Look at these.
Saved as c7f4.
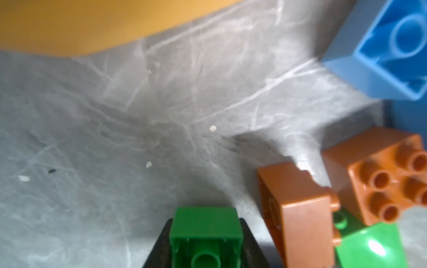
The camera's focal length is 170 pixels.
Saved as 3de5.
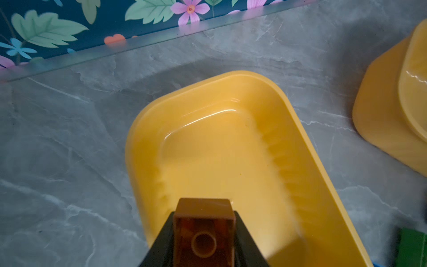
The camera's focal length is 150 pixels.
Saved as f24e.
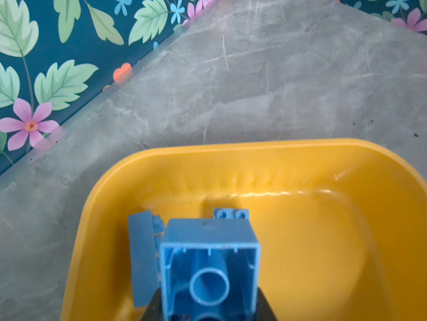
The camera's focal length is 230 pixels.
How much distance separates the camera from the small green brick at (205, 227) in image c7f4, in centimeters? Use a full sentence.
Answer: Judging by eye, the small green brick at (205, 227) in image c7f4 is 7.7 cm from the camera.
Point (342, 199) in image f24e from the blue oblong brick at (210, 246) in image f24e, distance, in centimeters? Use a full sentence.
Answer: Going straight from point (342, 199) in image f24e to the blue oblong brick at (210, 246) in image f24e covers 20.0 cm.
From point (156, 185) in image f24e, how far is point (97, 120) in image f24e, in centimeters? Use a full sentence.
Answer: Measured point to point, point (156, 185) in image f24e and point (97, 120) in image f24e are 12.8 cm apart.
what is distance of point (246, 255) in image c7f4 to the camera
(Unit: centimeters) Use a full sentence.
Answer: The estimated depth of point (246, 255) in image c7f4 from the camera is 7.1 cm.
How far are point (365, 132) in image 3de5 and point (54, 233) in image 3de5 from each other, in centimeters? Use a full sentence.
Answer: The distance of point (365, 132) in image 3de5 from point (54, 233) in image 3de5 is about 41.0 cm.
